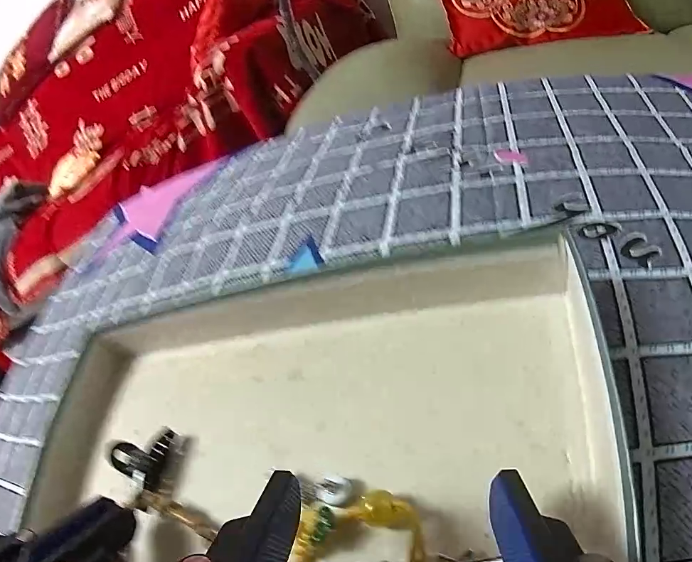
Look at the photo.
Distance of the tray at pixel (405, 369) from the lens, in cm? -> About 18.0 centimeters
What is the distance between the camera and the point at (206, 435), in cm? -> About 19.8 centimeters
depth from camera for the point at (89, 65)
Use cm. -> About 139.9 centimeters
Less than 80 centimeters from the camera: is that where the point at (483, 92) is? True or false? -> True
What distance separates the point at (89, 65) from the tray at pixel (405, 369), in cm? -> About 188.2 centimeters
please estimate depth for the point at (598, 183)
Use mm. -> About 219 millimeters
